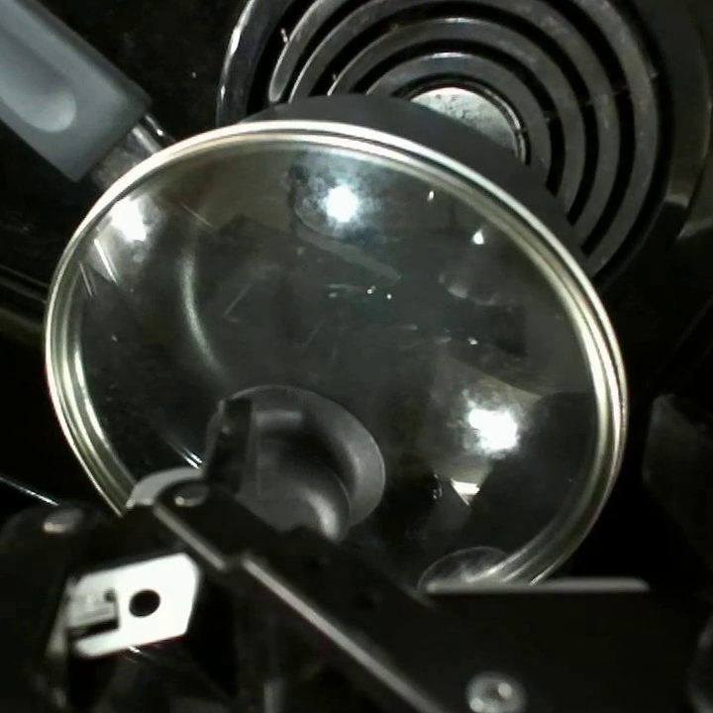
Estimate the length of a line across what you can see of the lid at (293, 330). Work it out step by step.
Real size ≈ 17.9 cm
Edge pixels: (57, 273), (624, 412)
Size in the image = √((624 − 57)² + (412 − 273)²) = 584 px
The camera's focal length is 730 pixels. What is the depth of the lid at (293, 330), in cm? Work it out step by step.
Distance = focal length × real size ÷ size in the image = 730 × 17.9 ÷ 584 = 22.4 cm
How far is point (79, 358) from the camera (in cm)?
26.1
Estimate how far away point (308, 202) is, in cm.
21.0
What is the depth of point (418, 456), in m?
0.26
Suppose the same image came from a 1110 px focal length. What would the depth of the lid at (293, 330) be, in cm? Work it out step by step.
Distance = focal length × real size ÷ size in the image = 1110 × 17.9 ÷ 584 = 34.0 cm
